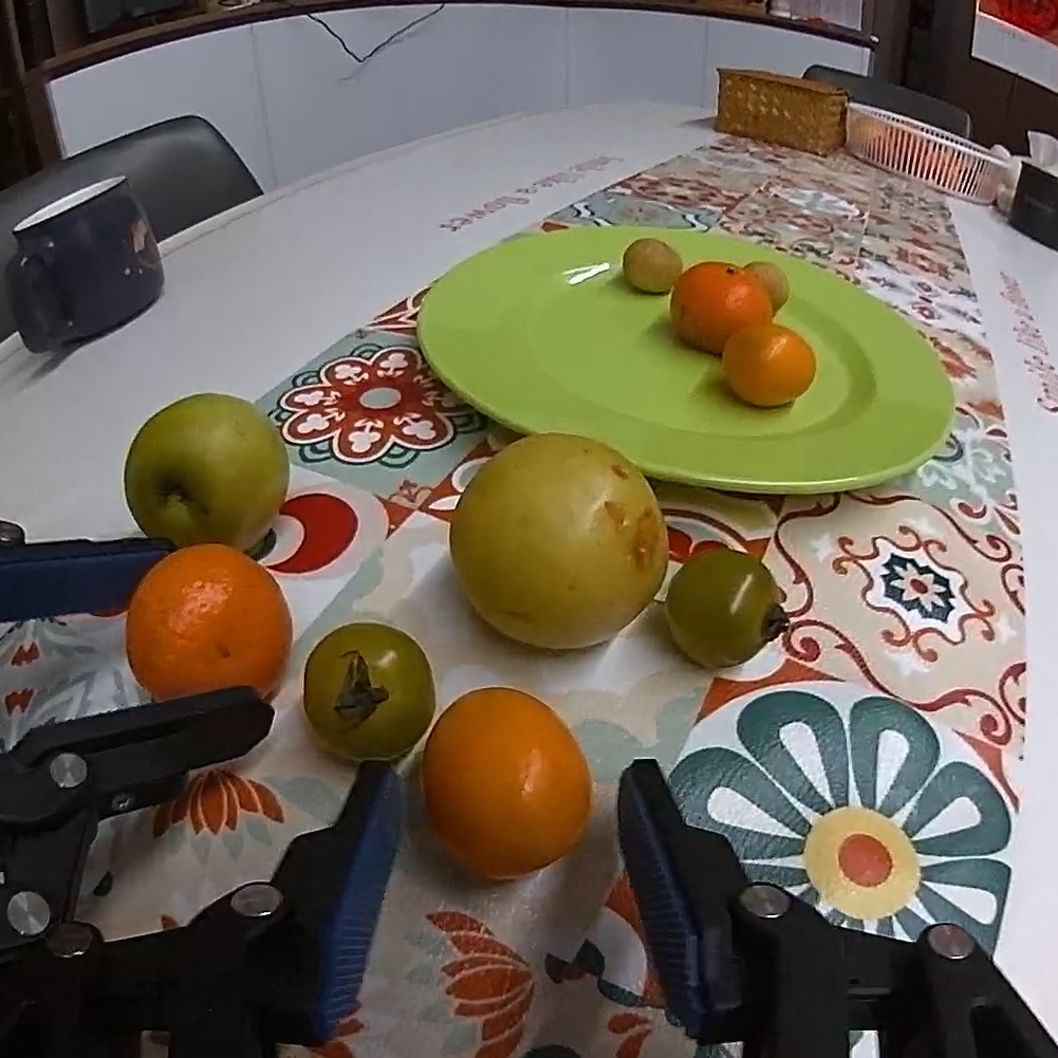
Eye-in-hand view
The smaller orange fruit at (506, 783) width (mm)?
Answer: 30
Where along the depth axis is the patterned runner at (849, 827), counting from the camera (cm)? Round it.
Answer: 13
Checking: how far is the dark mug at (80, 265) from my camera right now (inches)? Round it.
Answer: 11
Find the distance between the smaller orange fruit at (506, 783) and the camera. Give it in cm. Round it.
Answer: 11
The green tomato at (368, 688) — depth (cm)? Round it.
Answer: 13
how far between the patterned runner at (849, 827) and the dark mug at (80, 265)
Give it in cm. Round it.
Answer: 42
